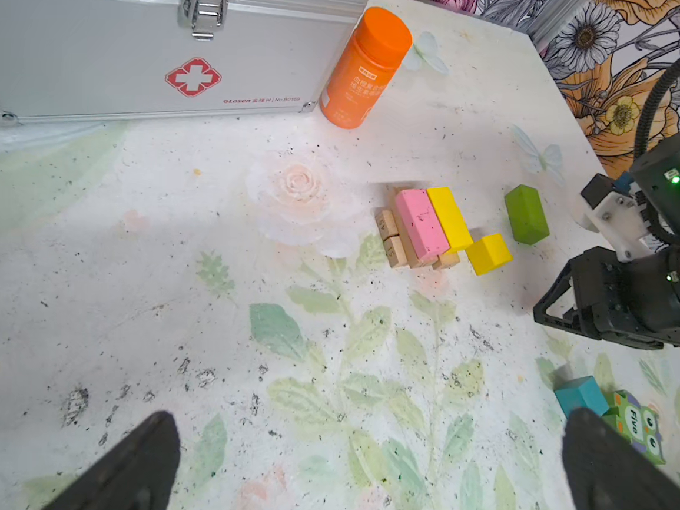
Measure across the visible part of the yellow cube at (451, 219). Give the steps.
Real span ≈ 6.2 cm
Edges: (438, 187), (463, 249)
Span in pixels = √((463 − 438)² + (249 − 187)²) = 67 px
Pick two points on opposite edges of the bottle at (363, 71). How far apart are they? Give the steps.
Real span ≈ 11.6 cm
Edges: (335, 124), (395, 15)
Span in pixels = √((395 − 335)² + (124 − 15)²) = 124 px
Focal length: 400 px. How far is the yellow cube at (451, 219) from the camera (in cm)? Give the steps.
Distance from the camera = focal length × real span ÷ span in pixels = 400 × 6.2 ÷ 67 = 37.0 cm
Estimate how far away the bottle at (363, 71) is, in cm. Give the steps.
Distance from the camera = focal length × real span ÷ span in pixels = 400 × 11.6 ÷ 124 = 37.4 cm
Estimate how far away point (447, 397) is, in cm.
34.2
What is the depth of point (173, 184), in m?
0.314
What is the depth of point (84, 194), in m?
0.280
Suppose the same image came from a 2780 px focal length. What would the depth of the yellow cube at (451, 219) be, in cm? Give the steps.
Distance from the camera = focal length × real span ÷ span in pixels = 2780 × 6.2 ÷ 67 = 257.3 cm
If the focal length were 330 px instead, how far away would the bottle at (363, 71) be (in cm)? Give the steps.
Distance from the camera = focal length × real span ÷ span in pixels = 330 × 11.6 ÷ 124 = 30.9 cm
